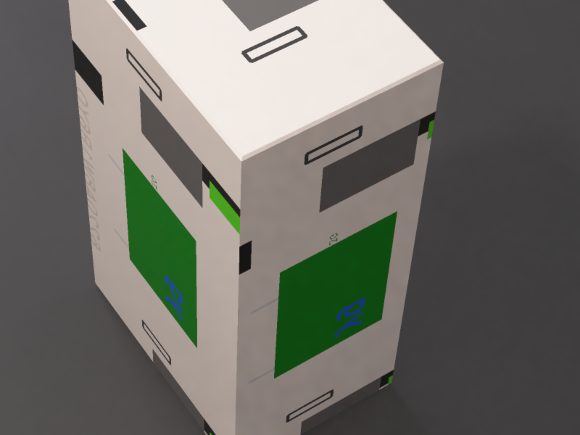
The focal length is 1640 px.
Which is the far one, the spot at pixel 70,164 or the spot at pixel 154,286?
The spot at pixel 70,164.
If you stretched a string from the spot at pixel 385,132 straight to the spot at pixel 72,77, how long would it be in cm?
About 23.4 cm.
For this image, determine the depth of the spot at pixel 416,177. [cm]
About 47.9 cm.
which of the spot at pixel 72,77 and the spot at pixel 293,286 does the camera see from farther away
The spot at pixel 72,77.
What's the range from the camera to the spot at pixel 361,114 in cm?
About 43.7 cm.
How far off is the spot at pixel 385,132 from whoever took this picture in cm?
About 45.1 cm.
